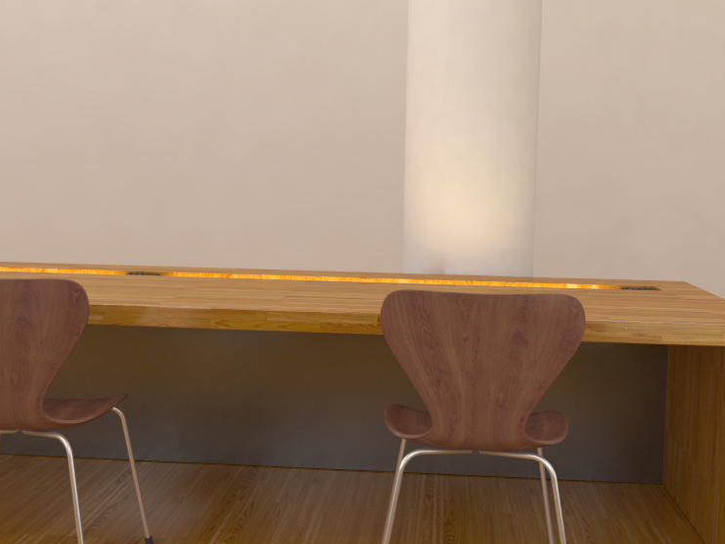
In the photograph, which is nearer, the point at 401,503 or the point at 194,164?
the point at 401,503

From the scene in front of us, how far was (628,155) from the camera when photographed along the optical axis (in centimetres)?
427

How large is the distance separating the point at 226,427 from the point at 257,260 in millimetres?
1861

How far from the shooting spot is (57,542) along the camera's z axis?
2161 mm

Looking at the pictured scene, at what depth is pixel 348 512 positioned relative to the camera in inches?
93.7

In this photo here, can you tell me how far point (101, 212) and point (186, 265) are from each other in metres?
0.52

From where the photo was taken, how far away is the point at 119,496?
8.09 feet

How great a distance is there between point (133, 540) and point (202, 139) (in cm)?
265

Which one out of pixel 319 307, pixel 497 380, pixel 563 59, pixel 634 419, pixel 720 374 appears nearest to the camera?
pixel 497 380

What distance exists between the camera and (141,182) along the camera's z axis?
451 centimetres

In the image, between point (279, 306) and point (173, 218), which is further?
point (173, 218)

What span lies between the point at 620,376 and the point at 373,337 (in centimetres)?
74

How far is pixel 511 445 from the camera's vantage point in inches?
67.9

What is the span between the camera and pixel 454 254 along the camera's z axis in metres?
2.66

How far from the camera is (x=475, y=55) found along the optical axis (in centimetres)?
258

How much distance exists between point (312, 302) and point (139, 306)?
0.39m

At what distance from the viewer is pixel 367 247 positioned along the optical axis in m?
4.44

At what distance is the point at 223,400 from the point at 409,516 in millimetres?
709

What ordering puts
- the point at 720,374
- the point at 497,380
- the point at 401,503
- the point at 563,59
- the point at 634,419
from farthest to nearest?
the point at 563,59, the point at 634,419, the point at 401,503, the point at 720,374, the point at 497,380

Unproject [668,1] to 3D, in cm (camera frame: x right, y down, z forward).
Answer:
(149, -131, 417)

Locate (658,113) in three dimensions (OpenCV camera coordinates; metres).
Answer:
(1.45, -0.78, 4.23)

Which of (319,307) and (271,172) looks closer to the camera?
(319,307)

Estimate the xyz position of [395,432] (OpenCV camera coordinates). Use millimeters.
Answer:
(68, 322, 1772)
